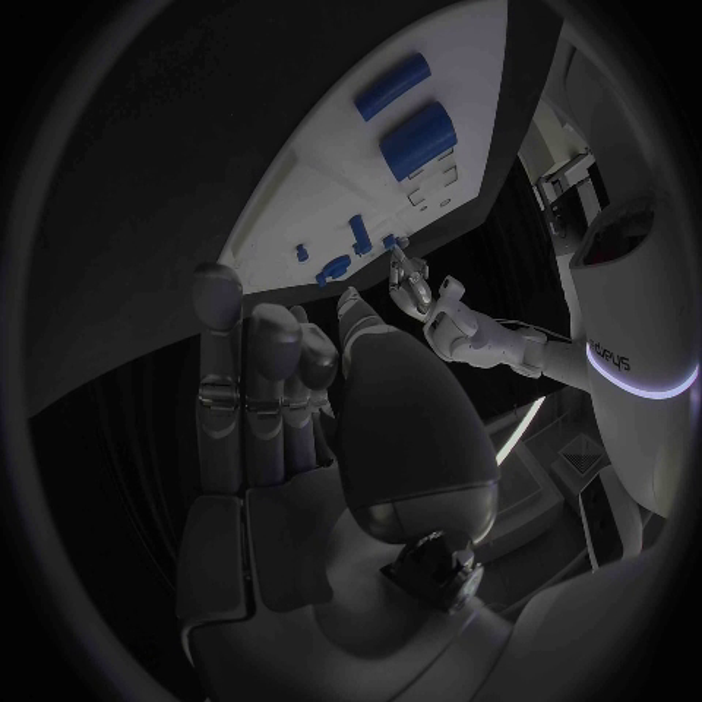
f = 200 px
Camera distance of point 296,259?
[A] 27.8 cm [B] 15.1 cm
[A] 27.8 cm
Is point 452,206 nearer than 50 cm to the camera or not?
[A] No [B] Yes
[B] Yes
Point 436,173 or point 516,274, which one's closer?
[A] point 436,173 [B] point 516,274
[A] point 436,173
